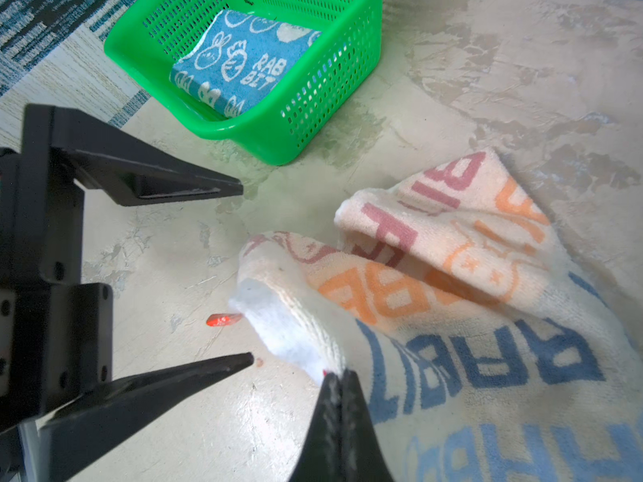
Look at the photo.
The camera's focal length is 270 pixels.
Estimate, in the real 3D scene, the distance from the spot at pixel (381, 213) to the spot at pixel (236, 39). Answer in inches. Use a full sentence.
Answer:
Between the spot at pixel (381, 213) and the spot at pixel (236, 39), the distance is 14.0 in.
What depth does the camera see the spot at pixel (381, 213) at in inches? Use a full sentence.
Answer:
The spot at pixel (381, 213) lies at roughly 7.3 in from the camera.
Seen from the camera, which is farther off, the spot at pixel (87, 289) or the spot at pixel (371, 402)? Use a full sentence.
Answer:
Of the spot at pixel (87, 289) and the spot at pixel (371, 402), the more remote from the camera is the spot at pixel (87, 289).
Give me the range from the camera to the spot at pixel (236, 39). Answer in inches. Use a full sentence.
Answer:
The spot at pixel (236, 39) has a depth from the camera of 15.1 in.
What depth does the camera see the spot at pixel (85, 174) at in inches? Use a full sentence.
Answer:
Seen from the camera, the spot at pixel (85, 174) lies at a depth of 5.5 in.
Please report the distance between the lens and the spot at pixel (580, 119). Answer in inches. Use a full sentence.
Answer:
The spot at pixel (580, 119) lies at roughly 8.7 in from the camera.
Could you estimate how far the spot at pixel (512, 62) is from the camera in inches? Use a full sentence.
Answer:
The spot at pixel (512, 62) has a depth from the camera of 10.5 in.
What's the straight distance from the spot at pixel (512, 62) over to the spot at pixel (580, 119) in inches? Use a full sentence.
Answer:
Measured in 3D, the distance from the spot at pixel (512, 62) to the spot at pixel (580, 119) is 3.6 in.
